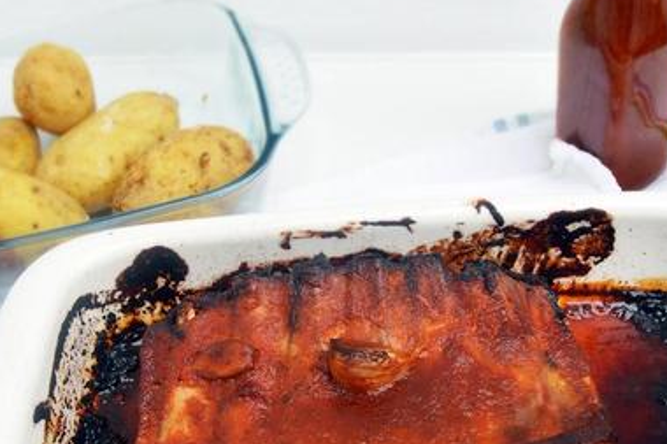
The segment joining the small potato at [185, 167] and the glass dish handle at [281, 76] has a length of 0.142 meters.
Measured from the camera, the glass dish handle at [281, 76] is 0.974 meters away.
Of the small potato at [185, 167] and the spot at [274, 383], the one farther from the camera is the small potato at [185, 167].
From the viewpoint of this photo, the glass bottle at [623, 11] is 0.808 meters away.
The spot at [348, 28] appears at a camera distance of 1.085 meters.
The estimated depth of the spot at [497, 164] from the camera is 0.926 meters.
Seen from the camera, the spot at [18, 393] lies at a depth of 0.711 meters.
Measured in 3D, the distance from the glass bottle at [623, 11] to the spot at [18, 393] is 0.341 meters.
